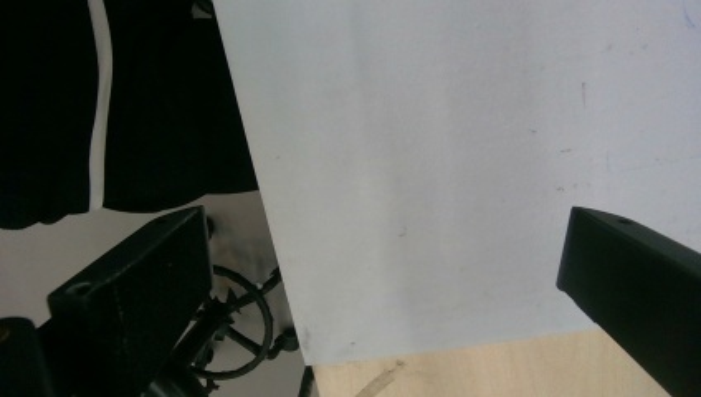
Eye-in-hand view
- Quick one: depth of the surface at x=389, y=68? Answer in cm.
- 24.7 cm
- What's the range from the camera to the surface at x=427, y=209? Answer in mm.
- 266 mm
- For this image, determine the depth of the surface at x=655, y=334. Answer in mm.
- 70 mm
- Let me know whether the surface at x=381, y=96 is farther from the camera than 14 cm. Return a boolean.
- true
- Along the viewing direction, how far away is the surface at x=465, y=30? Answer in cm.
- 23.9 cm
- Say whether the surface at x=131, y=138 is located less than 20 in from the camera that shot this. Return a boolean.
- true
